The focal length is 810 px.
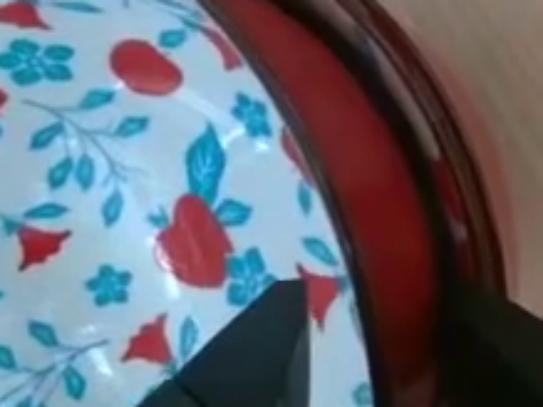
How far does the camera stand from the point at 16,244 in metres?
0.167

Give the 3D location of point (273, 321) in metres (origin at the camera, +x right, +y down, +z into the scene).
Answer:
(0.000, 0.013, 0.090)

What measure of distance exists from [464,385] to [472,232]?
0.85 inches

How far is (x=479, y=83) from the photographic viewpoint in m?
0.163

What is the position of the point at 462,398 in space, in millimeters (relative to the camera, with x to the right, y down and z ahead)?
(23, 23, 94)

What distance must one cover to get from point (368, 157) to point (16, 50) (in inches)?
2.97

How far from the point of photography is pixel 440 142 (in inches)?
4.11

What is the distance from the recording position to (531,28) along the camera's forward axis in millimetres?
154

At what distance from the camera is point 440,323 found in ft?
0.331

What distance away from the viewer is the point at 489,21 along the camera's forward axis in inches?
6.27

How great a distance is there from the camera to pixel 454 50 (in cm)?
16.6

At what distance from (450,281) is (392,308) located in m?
0.011

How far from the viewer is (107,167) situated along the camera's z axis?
6.37 inches

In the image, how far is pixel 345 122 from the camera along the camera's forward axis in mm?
101

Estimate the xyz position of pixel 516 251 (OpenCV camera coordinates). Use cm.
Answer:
(5.1, 1.0, 16.4)

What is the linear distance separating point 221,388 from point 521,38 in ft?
0.361

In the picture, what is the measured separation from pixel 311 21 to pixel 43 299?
0.089 meters
